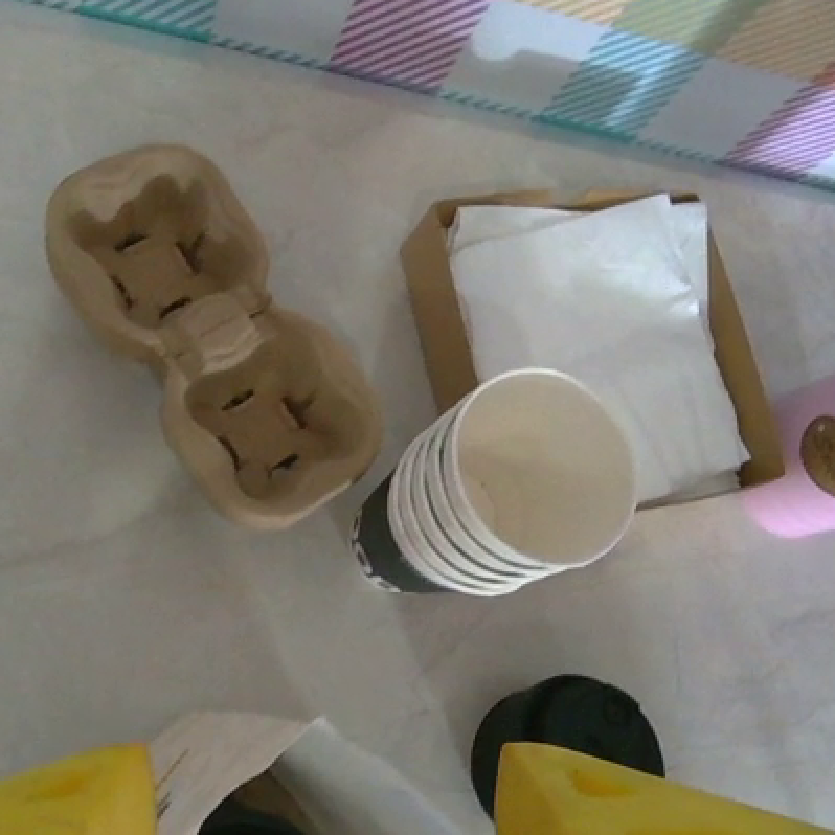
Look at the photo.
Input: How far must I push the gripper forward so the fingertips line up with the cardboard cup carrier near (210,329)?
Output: 35.6 centimeters
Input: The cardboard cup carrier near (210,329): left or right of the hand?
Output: left
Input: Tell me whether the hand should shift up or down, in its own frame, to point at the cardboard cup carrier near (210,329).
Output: down
